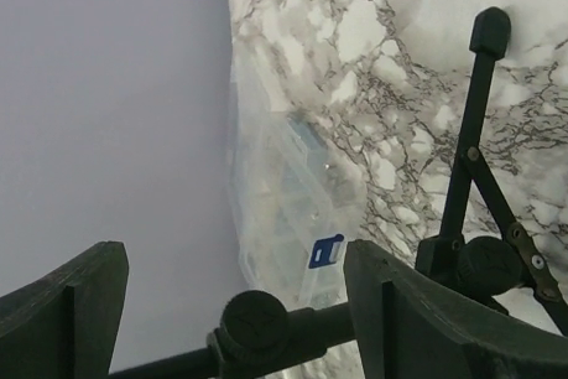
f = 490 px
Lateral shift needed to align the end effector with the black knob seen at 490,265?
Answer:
Right by 9.3 centimetres.
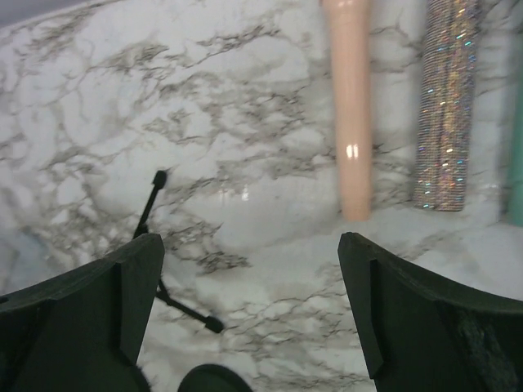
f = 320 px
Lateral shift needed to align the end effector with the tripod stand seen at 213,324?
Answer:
Left by 5.2 centimetres.
